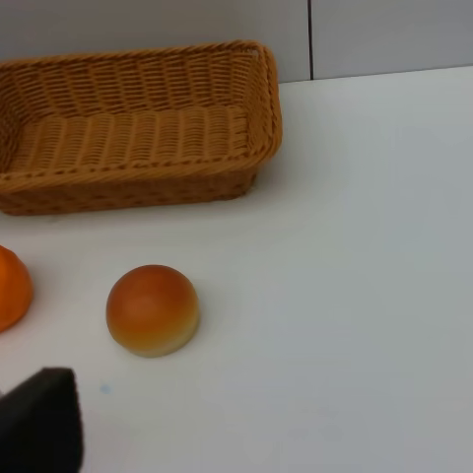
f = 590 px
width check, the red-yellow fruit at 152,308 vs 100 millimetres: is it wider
No.
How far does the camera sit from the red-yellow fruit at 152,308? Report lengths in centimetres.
40.5 centimetres.
